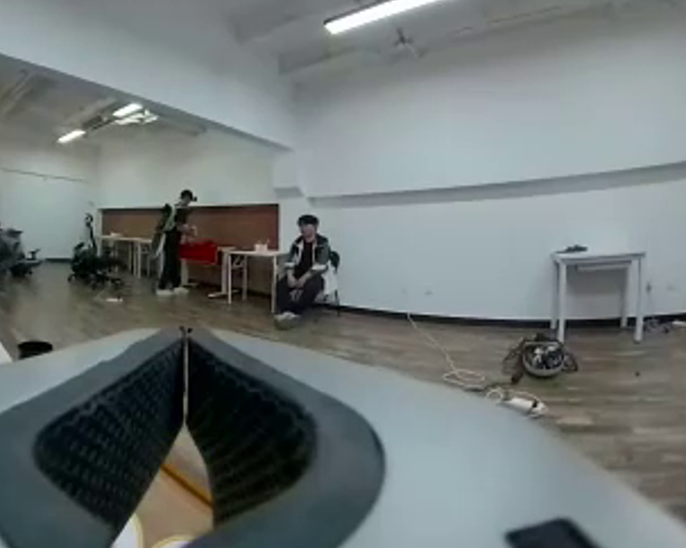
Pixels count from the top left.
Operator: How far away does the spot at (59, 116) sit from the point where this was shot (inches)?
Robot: The distance between the lens and the spot at (59, 116) is 161 in.
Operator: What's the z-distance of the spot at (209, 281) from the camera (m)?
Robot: The depth of the spot at (209, 281) is 5.49 m.
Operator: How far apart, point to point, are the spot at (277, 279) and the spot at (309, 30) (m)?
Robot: The vector from the spot at (277, 279) to the spot at (309, 30) has a length of 2.96 m.
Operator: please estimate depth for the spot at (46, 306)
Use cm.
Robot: Measured from the camera, the spot at (46, 306) is 310 cm away.
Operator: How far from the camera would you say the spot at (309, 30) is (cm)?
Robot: The range from the camera to the spot at (309, 30) is 331 cm.
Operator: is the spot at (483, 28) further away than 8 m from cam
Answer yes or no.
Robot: No.
